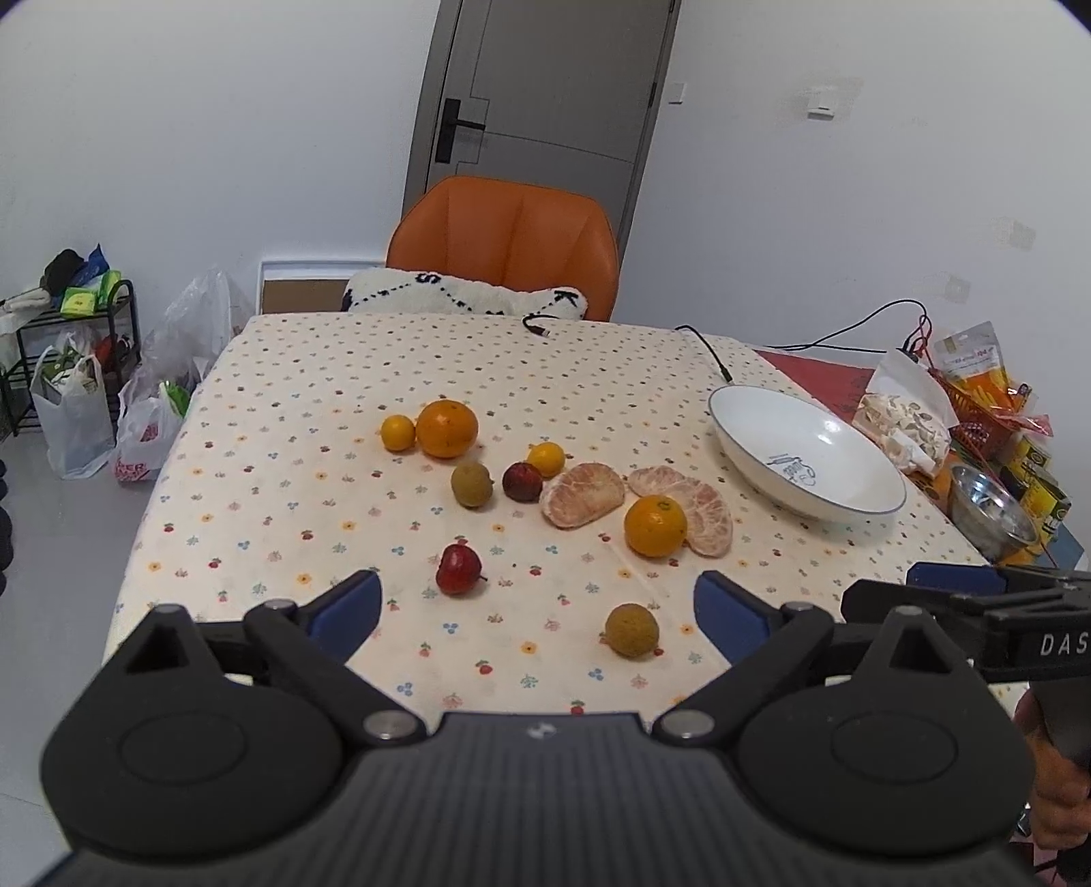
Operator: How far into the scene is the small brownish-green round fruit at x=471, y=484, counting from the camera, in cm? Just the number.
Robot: 30.7
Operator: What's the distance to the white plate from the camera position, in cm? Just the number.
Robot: 45.5
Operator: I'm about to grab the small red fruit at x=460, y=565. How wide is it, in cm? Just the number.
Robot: 2.1
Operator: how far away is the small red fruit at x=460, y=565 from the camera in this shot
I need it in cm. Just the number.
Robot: 24.8
